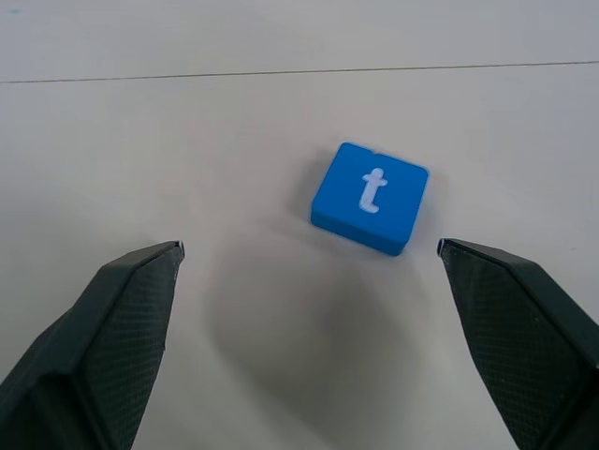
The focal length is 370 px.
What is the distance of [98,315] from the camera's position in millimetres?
61

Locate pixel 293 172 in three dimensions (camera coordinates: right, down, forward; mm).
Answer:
(0, -22, 152)

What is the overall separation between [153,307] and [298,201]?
0.08 m

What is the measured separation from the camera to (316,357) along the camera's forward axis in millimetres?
111

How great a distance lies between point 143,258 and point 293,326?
2.19 inches

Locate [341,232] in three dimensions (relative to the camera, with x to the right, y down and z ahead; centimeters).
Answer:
(1.7, 0.3, 13.2)

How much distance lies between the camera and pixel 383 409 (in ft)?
0.33

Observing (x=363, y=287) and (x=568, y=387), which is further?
(x=363, y=287)

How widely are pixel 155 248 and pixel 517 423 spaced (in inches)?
3.37

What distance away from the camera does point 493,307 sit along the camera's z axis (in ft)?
0.25

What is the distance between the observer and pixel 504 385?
0.238 ft

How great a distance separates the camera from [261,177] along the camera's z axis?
0.495 ft

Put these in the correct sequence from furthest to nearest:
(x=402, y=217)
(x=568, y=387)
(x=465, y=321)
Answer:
(x=402, y=217)
(x=465, y=321)
(x=568, y=387)

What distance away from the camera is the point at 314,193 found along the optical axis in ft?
0.48

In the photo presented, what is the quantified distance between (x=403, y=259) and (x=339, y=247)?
0.02 meters

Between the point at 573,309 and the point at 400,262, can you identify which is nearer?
the point at 573,309

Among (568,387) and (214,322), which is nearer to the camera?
(568,387)

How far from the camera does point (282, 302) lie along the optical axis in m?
0.12

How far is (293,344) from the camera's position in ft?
0.38

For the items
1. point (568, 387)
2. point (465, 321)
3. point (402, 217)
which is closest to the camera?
point (568, 387)

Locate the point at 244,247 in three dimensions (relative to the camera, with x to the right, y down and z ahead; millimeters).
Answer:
(-18, 8, 134)
